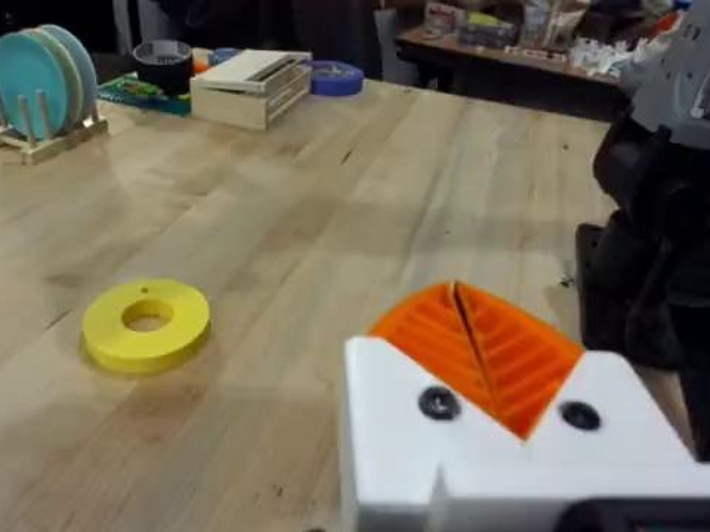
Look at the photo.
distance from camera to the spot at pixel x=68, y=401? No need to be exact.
33 centimeters
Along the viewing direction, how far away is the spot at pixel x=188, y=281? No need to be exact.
45 centimeters
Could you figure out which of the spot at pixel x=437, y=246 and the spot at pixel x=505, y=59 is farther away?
The spot at pixel x=505, y=59
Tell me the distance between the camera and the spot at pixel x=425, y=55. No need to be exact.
216 centimeters
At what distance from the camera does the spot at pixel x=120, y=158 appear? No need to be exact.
62 centimeters
